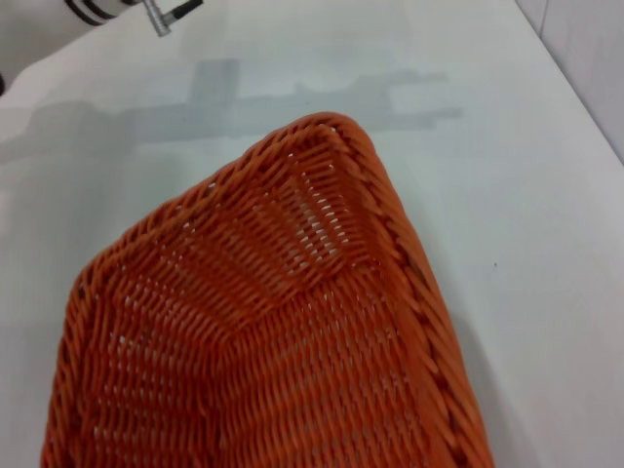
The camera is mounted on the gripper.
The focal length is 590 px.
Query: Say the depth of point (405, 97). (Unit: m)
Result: Close to 0.568 m.
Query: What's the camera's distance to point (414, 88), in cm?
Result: Depth: 57.5 cm.
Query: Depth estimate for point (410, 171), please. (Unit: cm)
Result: Close to 49.9 cm.
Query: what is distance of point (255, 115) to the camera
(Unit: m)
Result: It's about 0.581 m away.
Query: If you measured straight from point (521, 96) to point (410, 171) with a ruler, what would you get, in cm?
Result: Around 13.8 cm.
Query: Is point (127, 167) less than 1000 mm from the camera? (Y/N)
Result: Y
